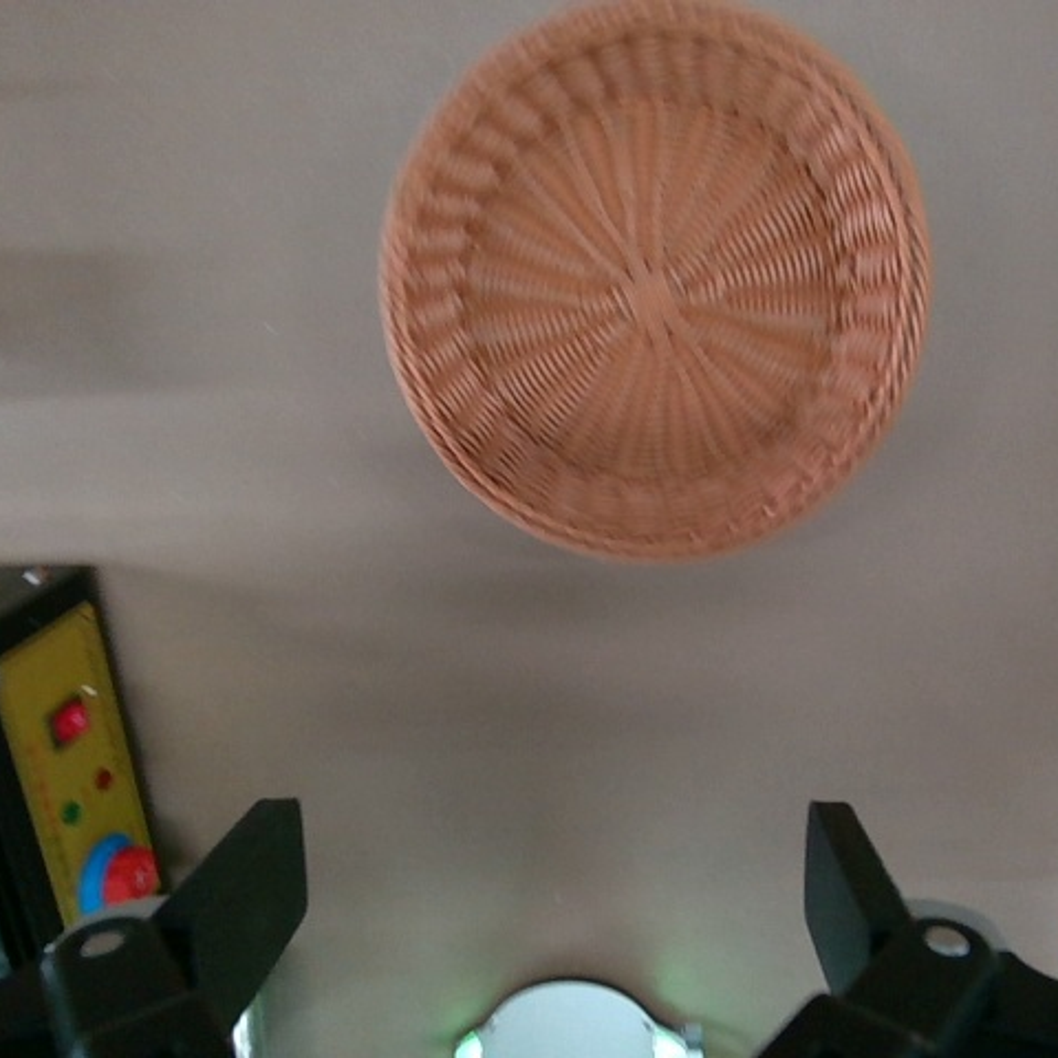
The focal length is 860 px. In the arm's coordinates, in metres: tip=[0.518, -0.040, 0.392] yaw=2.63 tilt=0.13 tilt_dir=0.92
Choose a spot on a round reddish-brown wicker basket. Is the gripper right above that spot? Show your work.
Round reddish-brown wicker basket: at (655, 254)
Where the gripper would land: (613, 443)
Gap right in the image ≈ 0.026 m
Gap up in the image ≈ 0.111 m
Image right, in the arm's axes = (cos(yaw), sin(yaw)) = (cos(2.63), sin(2.63)) = (-0.872, 0.490)
Image up, in the arm's axes = (-sin(yaw), cos(yaw)) = (-0.490, -0.872)
Move = gap right · image right + gap up · image up = 0.026 · (-0.872, 0.490) + 0.111 · (-0.490, -0.872) = (-0.077, -0.084) m
New position = tip + move = (0.518, -0.040) + (-0.077, -0.084) = (0.441, -0.124) m
Length of the move = √((-0.077)² + (-0.084)²) = 0.114 m
Lined up (within 0.02 m)? 0.114 ≥ 0.02, so no
